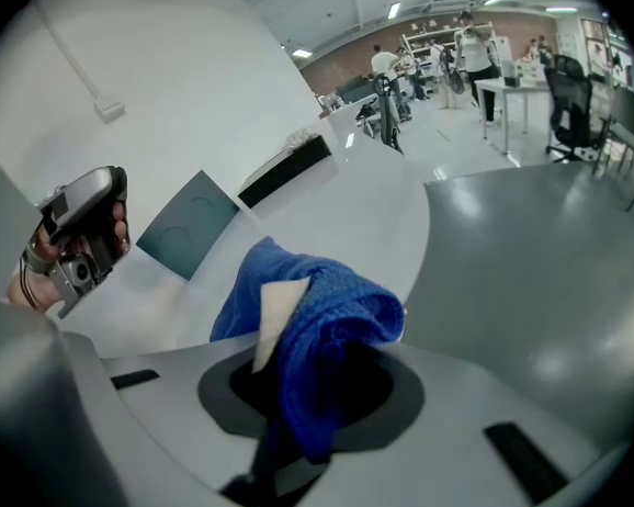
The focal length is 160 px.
Q1. whats closer to the camera point (364, 173) or point (199, 222)
A1. Pretty sure it's point (364, 173).

Q2. So how far away from us is point (410, 234) in this picture?
A2. Depth: 13.4 centimeters.

Q3. Point (412, 110) and point (301, 169): which of them is farther from the lens?
A3. That would be point (412, 110).

Q4. does point (416, 172) sit further than 13 centimeters away from the lens
A4. Yes

Q5. What's the camera depth reading for point (204, 272)?
A5. That's 32.1 centimeters.

Q6. Report the point-to-point distance between point (412, 110) and point (204, 272).
A6. The distance is about 480.6 centimeters.

Q7. How distant is point (364, 173) from point (410, 234)?
A7. Roughly 13.7 centimeters in a straight line.

